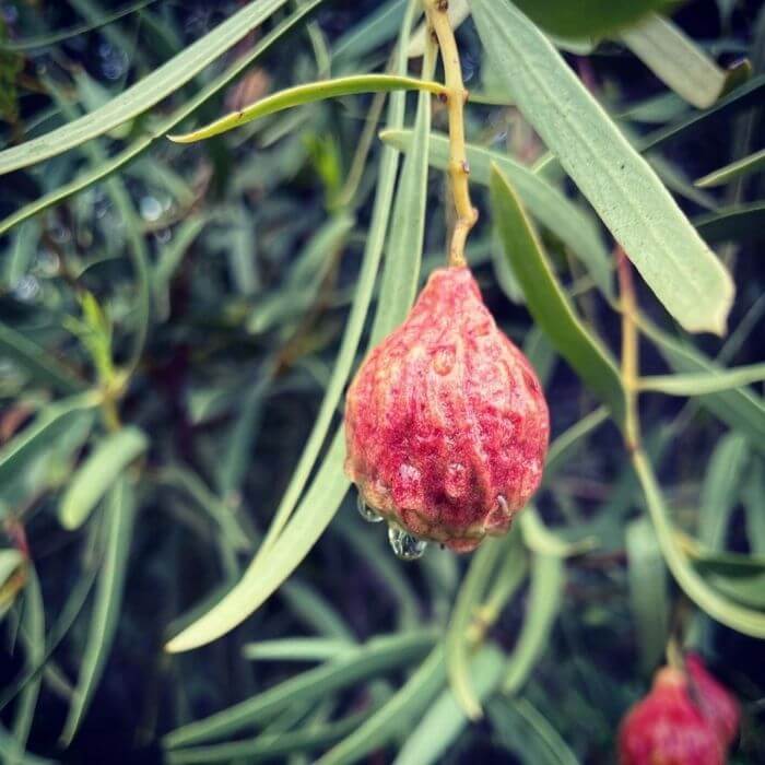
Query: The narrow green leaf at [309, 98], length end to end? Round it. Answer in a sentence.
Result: The actual length of the narrow green leaf at [309, 98] is close to 1 inch.
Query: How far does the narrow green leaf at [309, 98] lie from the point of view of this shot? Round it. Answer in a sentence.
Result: The camera is separated from the narrow green leaf at [309, 98] by 5 inches.
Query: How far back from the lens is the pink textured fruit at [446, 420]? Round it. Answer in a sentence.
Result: The pink textured fruit at [446, 420] has a depth from the camera of 5 inches.
